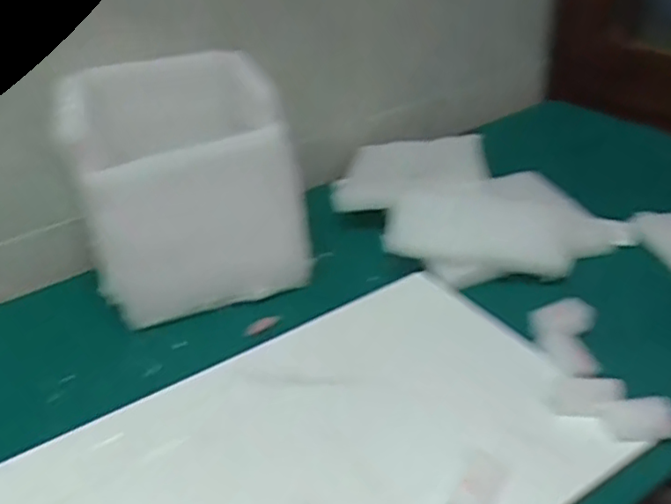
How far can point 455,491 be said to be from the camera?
1.603 feet

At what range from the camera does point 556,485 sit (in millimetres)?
485

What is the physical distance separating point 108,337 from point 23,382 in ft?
0.295

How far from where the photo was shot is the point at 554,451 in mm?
519

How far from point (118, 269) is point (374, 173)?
369 mm

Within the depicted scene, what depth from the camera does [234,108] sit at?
0.782 metres

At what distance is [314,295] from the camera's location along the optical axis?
2.449 ft

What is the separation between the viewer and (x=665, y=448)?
509 millimetres

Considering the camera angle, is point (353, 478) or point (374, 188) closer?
point (353, 478)

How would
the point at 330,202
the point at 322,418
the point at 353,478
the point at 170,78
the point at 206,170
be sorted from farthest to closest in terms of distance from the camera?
the point at 330,202
the point at 170,78
the point at 206,170
the point at 322,418
the point at 353,478

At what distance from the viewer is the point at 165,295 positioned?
0.717 m

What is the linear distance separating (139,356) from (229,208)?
0.178m

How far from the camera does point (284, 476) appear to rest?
0.538 m

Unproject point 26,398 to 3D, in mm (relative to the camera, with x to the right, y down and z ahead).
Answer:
(-297, 141, 633)

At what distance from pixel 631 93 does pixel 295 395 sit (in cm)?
84.8

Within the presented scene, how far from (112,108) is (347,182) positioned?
320 millimetres

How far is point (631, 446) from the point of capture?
1.683ft

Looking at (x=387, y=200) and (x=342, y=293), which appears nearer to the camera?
(x=342, y=293)

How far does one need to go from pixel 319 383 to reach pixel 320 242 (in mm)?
258

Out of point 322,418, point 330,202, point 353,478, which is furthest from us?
point 330,202

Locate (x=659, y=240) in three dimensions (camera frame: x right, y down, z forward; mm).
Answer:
(392, -14, 796)

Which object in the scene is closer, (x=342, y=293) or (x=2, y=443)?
(x=2, y=443)

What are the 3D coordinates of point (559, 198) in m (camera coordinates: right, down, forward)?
(0.278, -0.066, 0.815)
